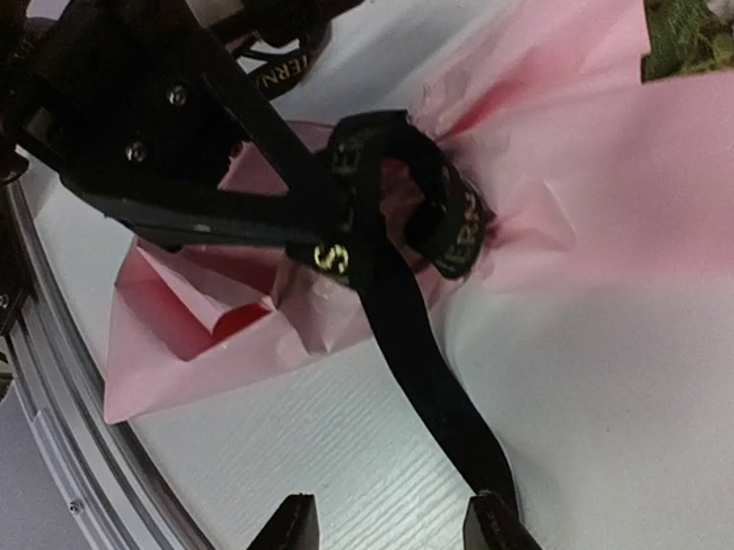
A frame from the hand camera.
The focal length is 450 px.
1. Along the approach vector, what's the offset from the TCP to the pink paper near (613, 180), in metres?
0.145 m
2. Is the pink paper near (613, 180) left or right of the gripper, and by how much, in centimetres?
right 11.0 cm
